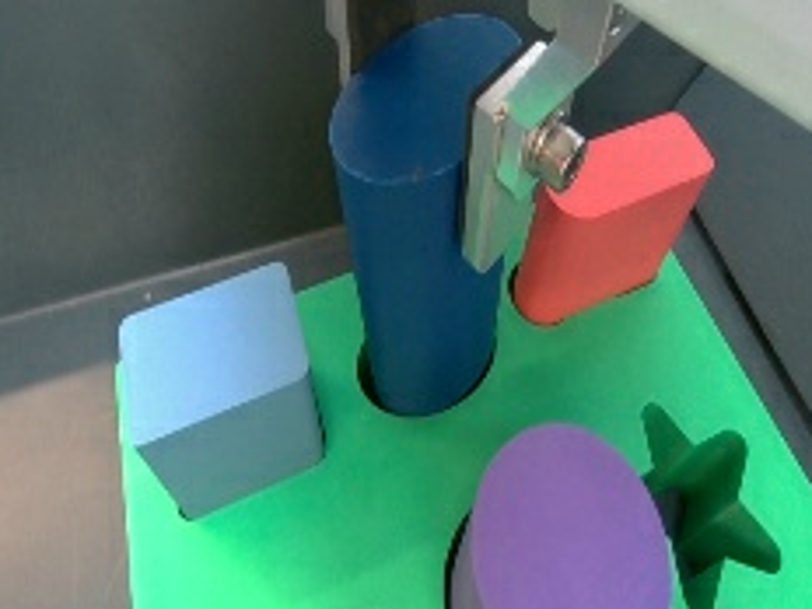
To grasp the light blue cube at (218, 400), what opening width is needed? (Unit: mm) 48 millimetres
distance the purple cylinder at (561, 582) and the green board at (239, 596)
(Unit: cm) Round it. 10 centimetres
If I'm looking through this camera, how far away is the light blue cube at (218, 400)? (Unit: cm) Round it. 15 centimetres
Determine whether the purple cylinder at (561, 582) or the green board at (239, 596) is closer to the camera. the purple cylinder
